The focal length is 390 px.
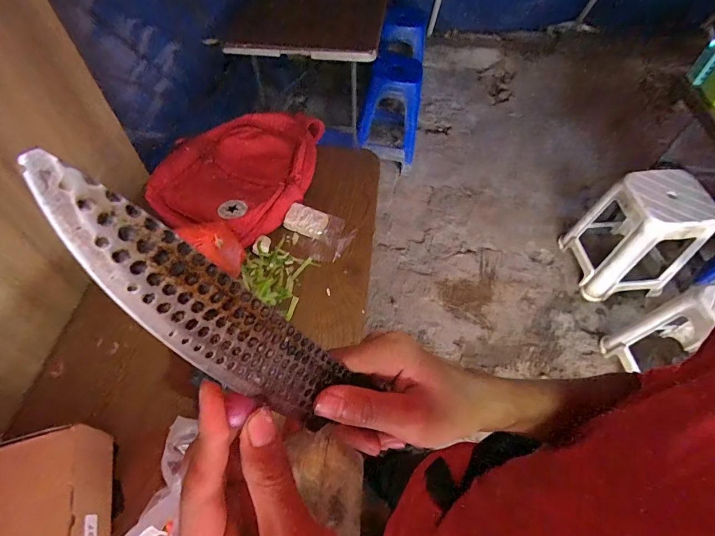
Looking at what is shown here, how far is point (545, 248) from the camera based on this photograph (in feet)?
6.37

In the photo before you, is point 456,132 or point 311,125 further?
point 456,132

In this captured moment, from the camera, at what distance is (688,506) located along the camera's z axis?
0.530 feet

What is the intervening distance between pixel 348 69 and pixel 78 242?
180.9 cm

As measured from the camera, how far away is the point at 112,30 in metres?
1.10

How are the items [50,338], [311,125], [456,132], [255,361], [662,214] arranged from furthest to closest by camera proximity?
[456,132] → [662,214] → [311,125] → [50,338] → [255,361]

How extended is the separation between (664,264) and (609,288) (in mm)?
294

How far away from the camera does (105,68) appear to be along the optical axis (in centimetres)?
112.1

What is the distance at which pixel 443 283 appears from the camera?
180.9 centimetres

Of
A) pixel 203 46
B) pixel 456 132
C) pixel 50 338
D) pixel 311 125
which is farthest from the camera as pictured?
pixel 456 132

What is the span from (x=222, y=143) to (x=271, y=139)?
133 millimetres

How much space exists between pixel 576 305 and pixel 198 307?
6.295 feet

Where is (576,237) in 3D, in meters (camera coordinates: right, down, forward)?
(1.047, -0.147, 1.877)

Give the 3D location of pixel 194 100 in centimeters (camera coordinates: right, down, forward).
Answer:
(-60.5, -62.4, 146.2)

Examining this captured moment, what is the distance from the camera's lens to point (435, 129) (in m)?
2.58

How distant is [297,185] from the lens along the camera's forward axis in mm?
1011

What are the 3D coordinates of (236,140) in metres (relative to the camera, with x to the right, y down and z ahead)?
(-0.337, -0.355, 1.097)

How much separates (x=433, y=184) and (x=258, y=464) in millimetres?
2139

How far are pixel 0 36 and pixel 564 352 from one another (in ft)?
6.30

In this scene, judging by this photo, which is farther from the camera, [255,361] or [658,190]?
[658,190]

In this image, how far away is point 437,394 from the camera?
23.2 cm

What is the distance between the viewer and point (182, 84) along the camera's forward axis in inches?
55.69

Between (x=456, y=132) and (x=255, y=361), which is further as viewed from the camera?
(x=456, y=132)
